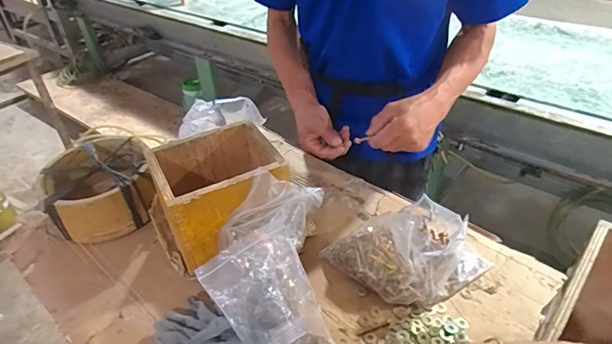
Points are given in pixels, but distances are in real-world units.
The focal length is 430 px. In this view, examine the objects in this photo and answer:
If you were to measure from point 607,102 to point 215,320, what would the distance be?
1.493m

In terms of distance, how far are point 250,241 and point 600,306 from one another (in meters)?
0.465

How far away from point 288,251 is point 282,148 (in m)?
0.442

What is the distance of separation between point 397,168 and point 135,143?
58.9 centimetres

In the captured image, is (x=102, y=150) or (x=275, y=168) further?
(x=102, y=150)

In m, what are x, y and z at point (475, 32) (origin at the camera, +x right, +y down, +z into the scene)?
(0.330, -0.271, 0.827)

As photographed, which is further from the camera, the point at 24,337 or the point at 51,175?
the point at 24,337

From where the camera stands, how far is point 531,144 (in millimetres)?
1498

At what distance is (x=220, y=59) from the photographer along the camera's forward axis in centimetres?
258.9

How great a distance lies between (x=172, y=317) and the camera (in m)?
0.673

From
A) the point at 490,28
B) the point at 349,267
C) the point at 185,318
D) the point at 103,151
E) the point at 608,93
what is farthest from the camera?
the point at 608,93

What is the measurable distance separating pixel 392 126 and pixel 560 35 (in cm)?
173.3

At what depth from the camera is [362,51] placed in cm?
86.1

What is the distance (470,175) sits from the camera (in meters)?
2.146

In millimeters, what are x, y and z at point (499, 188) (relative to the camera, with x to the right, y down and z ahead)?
(949, 81, 2091)

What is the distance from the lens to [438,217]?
0.768 m

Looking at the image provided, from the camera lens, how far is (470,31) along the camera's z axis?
2.759 feet

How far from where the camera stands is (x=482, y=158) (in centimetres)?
216.6

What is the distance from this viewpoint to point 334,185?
0.953m

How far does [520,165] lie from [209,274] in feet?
5.630

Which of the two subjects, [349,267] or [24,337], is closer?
[349,267]

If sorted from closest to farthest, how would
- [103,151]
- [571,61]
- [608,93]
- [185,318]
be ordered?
[185,318] < [103,151] < [608,93] < [571,61]

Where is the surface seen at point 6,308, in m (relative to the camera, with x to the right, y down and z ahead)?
(-1.222, 0.556, 1.736)
